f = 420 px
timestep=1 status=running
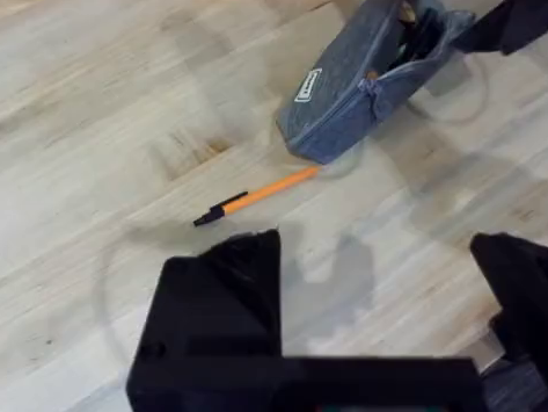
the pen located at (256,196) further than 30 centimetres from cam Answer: Yes.
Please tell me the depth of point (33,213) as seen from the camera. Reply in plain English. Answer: Point (33,213) sits about 41.7 centimetres away.
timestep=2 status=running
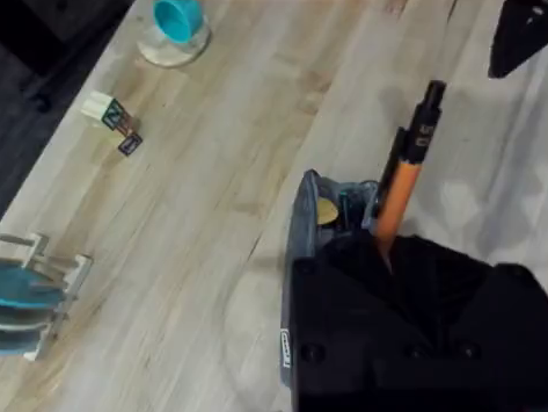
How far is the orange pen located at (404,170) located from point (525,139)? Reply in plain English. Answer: 39.1 centimetres
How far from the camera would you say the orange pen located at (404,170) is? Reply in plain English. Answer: About 19.1 centimetres.
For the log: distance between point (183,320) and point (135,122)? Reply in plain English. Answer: Looks like 26.5 centimetres.
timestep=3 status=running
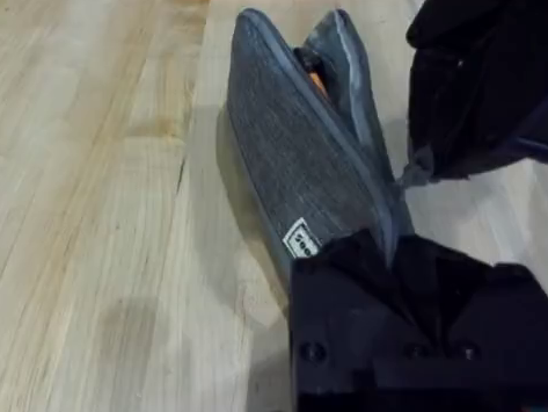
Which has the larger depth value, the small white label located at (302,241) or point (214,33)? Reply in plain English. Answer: point (214,33)
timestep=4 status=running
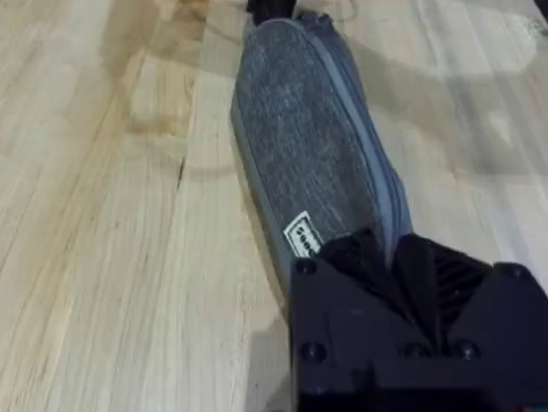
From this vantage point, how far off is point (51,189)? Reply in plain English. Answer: 28.3 centimetres, roughly.
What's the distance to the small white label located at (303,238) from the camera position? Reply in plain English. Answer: Somewhere near 22.9 centimetres.
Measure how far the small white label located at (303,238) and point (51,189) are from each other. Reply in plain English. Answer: Roughly 17.5 centimetres.
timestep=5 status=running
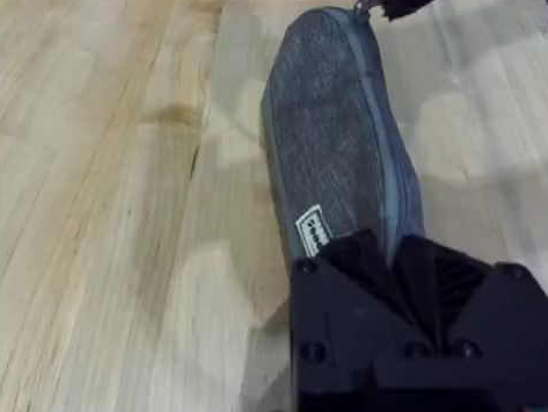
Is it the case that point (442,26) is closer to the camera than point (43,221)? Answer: No.
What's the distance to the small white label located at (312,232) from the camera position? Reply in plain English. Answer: 23.1 centimetres or so.
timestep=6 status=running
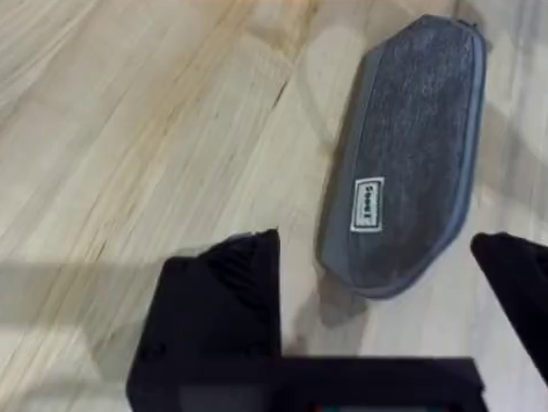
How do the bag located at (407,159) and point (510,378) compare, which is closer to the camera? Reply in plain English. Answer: The bag located at (407,159).
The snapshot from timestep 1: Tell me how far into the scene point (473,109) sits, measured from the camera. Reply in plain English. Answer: Roughly 50.2 centimetres from the viewpoint.
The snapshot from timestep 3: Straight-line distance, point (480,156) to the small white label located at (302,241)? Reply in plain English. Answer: My estimate is 8.9 centimetres.
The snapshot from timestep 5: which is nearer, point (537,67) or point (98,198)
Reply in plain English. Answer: Looks like point (98,198).
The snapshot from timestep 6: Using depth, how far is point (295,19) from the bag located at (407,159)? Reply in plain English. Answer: roughly 16.5 centimetres
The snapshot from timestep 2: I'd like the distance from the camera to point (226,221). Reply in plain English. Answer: The depth is 51.1 centimetres.
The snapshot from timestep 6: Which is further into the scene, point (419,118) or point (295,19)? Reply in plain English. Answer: The farther one is point (295,19).
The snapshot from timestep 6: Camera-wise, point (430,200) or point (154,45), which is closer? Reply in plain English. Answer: Looks like point (430,200).
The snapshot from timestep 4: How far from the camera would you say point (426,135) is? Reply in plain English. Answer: The depth is 35.3 centimetres.
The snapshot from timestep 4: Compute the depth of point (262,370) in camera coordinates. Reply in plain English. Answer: Approximately 23.2 centimetres.
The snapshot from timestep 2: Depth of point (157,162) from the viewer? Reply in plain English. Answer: Its depth is about 54.2 centimetres.
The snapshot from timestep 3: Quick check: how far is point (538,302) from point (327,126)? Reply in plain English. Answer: roughly 11.3 centimetres
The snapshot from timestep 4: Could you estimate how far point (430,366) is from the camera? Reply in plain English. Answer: 9.1 centimetres, roughly.
